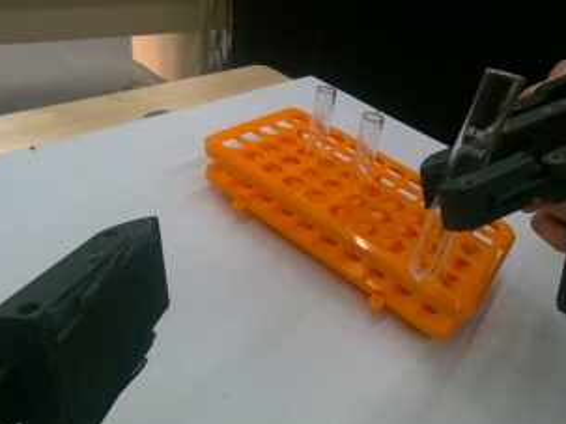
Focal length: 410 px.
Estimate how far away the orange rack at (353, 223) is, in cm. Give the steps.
Physical span ≈ 24.0 cm
Opposite edges: (211, 136), (484, 292)
Span in the image = √((484 - 211)² + (292 - 136)²) = 314 px
Distance from the camera = focal length × physical span / span in the image = 410 × 24.0 / 314 = 31.3 cm
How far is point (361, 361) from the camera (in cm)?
26.2
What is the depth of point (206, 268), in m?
0.29
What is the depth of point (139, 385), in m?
0.22
